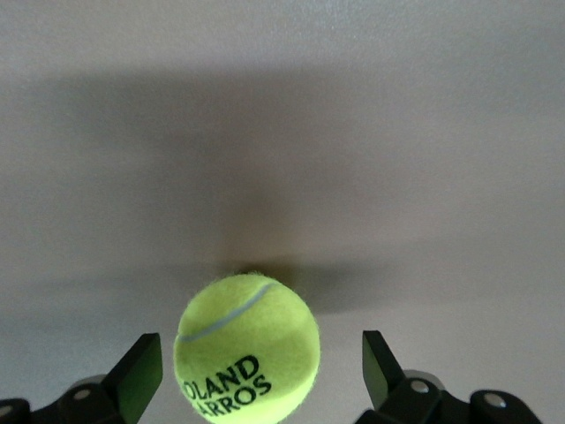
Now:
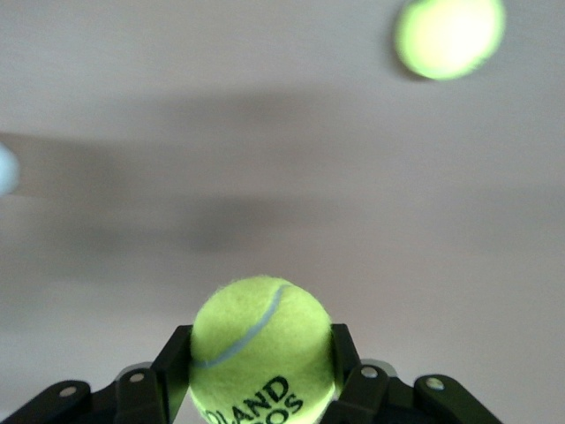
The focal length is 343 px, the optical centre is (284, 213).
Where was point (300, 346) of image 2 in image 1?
moved
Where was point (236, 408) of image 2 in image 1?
moved
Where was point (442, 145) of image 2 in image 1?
out of view
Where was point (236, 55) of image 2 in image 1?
out of view
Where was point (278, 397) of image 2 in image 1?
moved
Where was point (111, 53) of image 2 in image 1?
out of view
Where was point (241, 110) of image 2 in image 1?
out of view
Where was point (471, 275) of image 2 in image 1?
[425, 243]
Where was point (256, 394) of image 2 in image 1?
moved
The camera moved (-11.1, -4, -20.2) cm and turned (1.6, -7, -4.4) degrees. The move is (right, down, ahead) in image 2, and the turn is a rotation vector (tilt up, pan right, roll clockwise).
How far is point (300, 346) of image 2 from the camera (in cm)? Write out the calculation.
Same point in image 1: it moved, so can't triangulate
Depth by eye ≈ 12.3 cm
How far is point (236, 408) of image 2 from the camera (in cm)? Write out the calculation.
Same point in image 1: it moved, so can't triangulate
Depth by eye ≈ 11.7 cm
